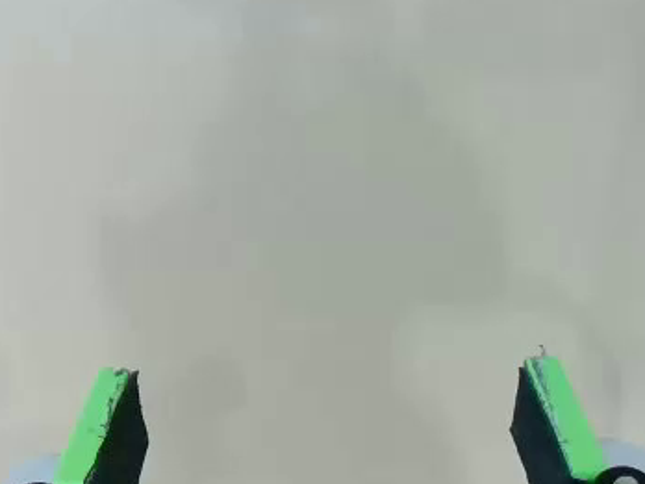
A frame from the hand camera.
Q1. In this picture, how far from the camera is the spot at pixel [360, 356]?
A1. 25.0 cm

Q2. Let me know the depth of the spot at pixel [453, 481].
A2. 24.3 cm

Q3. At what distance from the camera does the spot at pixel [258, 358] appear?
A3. 25.4 cm

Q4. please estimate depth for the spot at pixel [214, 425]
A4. 25.5 cm

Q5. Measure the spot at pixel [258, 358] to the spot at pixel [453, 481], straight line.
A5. 8.8 cm

